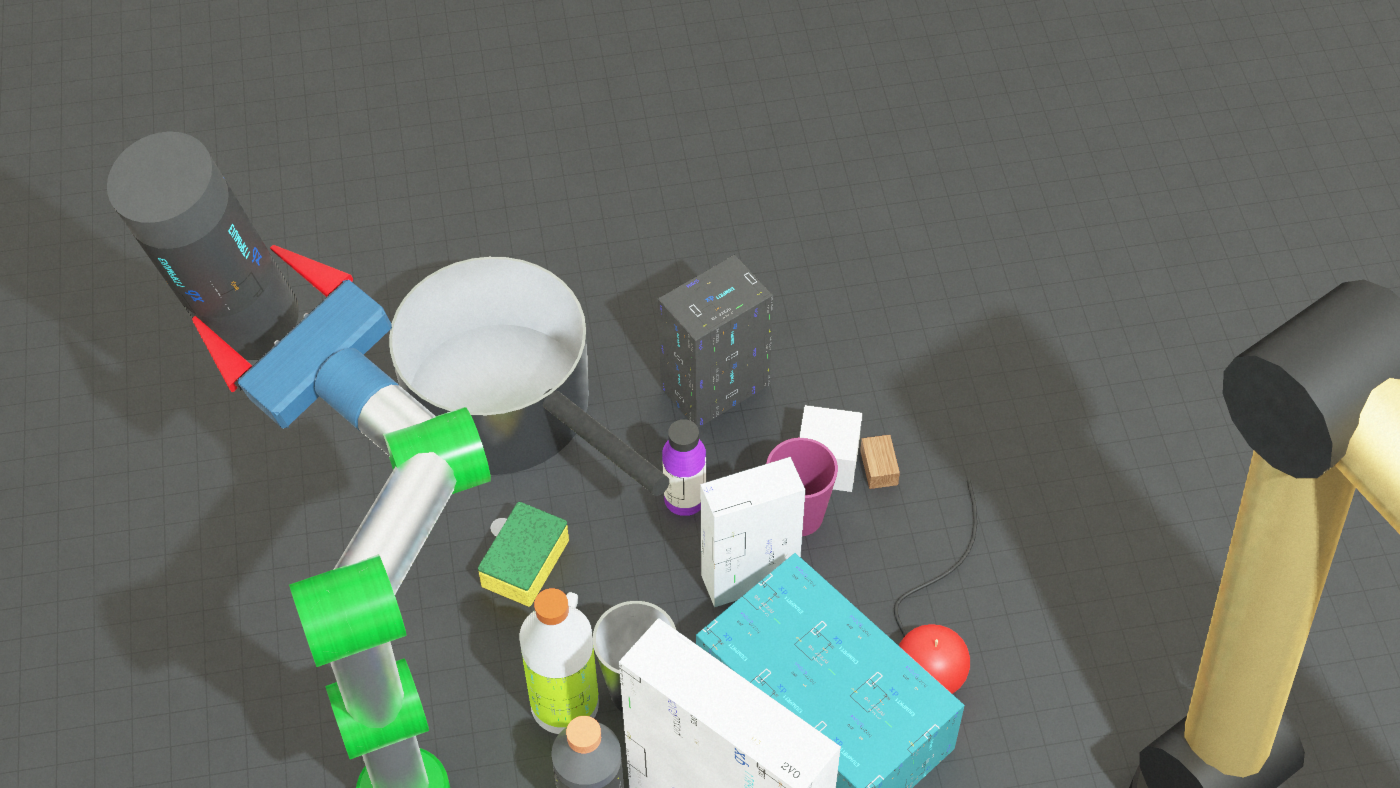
1. In the actual world, the box located at (837,676) is how far from the pot located at (506,362)? Tell me briefly.
Best guess: 1.8 ft.
2. What's the distance from my viewpoint to the pot located at (506,362)? Answer in a sentence.
Its depth is about 7.2 ft.
3. Guess how far the spot at (514,290) is from the lens. Tell me briefly.
7.1 ft or so.
4. What's the 3D distance the sponge located at (523,553) to the bottle located at (684,468)? Tell me briefly.
Roughly 0.6 ft.
5. what depth is the box located at (837,676) at
Answer in a sentence.
The camera is 6.1 ft from the box located at (837,676).
6. For this image, is the camera closer to the bottle located at (684,468) or not, when compared with the spot at (828,750)?
No.
7. How far off is the spot at (540,721) from the spot at (318,587)? Answer in a sentence.
It's about 1.6 ft.
